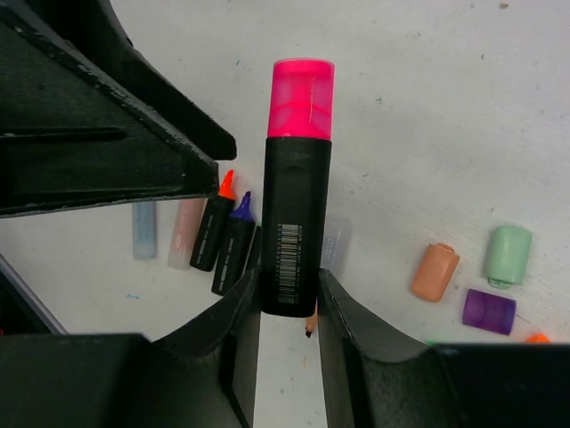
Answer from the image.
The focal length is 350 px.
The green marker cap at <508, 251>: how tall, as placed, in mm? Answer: 18 mm
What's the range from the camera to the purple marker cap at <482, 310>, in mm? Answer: 247 mm
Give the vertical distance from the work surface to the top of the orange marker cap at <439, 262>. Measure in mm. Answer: 18 mm
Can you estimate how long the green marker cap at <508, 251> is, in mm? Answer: 46 mm
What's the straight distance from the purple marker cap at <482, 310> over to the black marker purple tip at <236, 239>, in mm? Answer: 204 mm
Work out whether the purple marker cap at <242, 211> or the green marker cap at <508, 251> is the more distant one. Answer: the purple marker cap
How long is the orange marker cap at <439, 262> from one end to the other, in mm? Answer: 42 mm
